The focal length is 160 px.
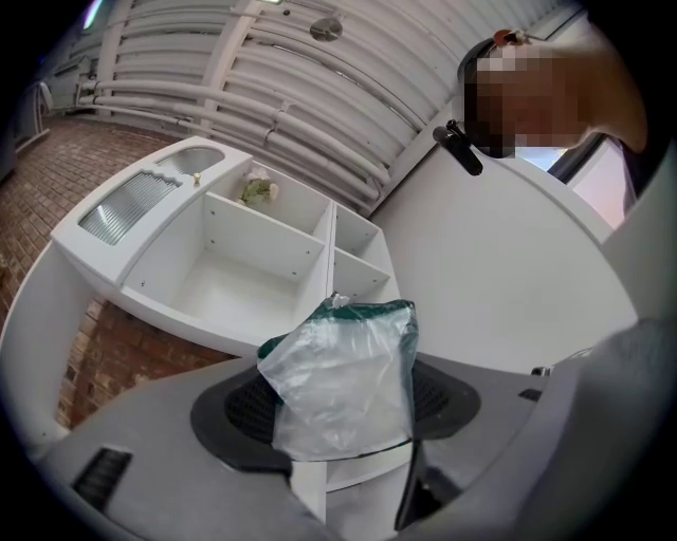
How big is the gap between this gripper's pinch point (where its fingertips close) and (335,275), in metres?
0.508

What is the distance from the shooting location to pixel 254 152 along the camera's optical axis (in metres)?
1.033

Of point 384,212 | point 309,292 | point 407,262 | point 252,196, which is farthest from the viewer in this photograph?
point 384,212

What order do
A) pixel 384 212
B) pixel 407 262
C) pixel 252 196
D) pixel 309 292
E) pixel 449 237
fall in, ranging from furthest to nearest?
pixel 384 212
pixel 407 262
pixel 449 237
pixel 252 196
pixel 309 292

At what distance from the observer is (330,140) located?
3.208 feet

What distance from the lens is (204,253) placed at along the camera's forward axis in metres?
0.497

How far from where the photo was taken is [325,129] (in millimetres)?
1200

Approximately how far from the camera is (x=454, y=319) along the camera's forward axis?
63.3cm

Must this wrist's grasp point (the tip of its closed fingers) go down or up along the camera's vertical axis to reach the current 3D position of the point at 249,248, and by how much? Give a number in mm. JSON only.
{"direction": "up", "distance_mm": 129}

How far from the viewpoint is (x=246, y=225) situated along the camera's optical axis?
44.2 cm

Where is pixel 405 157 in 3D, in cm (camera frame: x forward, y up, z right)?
(124.2, 104.9, 61.9)

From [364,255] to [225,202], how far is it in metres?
0.673

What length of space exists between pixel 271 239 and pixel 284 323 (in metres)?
0.296

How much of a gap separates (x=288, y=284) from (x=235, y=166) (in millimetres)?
506

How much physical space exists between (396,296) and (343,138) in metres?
1.539

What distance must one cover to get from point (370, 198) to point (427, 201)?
48.2 cm

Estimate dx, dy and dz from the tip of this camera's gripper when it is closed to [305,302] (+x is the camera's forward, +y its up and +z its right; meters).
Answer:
(0.366, -0.046, -0.111)

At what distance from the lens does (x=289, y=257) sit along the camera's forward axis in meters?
0.545

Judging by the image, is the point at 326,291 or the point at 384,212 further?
the point at 384,212

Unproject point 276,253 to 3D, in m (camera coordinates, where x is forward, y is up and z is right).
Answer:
(0.530, 0.060, -0.216)

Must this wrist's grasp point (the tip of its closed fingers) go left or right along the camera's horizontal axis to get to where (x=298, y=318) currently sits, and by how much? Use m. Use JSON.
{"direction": "left", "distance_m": 0.132}

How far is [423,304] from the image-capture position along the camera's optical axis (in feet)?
2.655

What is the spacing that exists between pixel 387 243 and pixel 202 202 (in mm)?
1235

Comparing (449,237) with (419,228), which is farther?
(419,228)

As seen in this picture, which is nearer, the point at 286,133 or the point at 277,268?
the point at 277,268

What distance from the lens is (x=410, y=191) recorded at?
1.255 meters

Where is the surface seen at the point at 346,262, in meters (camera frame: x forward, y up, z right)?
(0.560, 0.028, 0.026)
